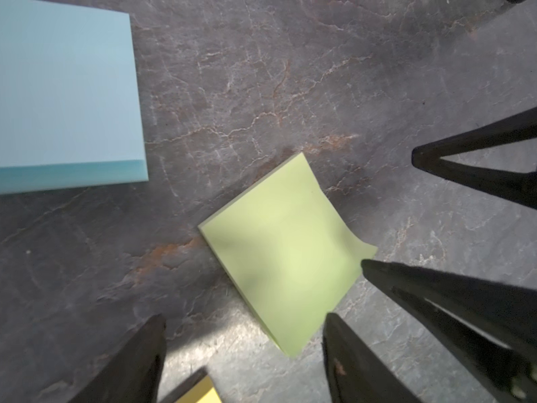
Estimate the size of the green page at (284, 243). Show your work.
Physical size ≈ 9.7 cm
Edges: (244, 191), (334, 307)
Size in the image = √((334 - 244)² + (307 - 191)²) = 147 px
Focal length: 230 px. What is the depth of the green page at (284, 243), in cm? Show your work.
Distance = focal length · physical size / size in the image = 230 · 9.7 / 147 = 15.2 cm
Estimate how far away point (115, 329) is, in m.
0.108
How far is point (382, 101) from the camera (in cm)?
18.6
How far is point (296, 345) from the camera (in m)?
0.138
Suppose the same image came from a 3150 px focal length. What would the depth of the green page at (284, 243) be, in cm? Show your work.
Distance = focal length · physical size / size in the image = 3150 · 9.7 / 147 = 207.9 cm
